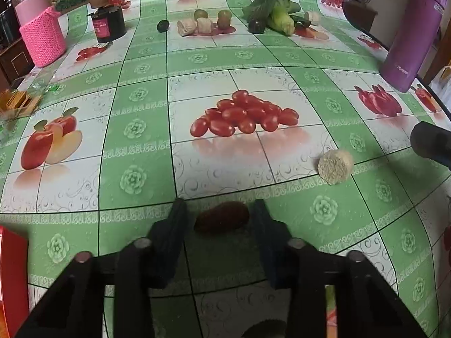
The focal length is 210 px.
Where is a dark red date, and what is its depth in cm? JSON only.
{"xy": [222, 221], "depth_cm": 11.1}
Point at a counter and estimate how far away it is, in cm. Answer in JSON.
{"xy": [141, 158], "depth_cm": 14.7}
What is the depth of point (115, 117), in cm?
17.2
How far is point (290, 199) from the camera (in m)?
0.131
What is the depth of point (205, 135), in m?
0.160
